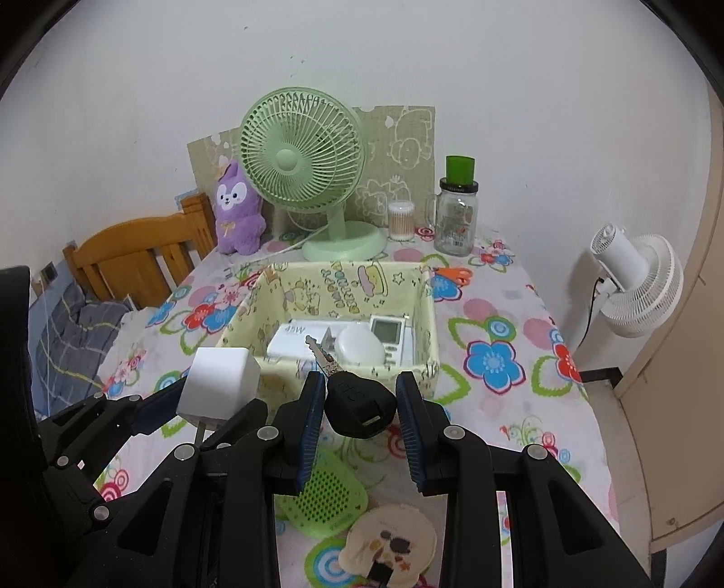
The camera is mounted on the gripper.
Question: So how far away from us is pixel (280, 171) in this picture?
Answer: 37 cm

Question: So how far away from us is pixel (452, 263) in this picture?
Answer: 49 cm

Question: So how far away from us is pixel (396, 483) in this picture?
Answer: 22 cm

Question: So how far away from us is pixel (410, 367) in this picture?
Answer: 20 cm

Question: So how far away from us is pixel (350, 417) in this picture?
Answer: 11 cm

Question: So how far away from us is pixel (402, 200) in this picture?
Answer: 56 cm

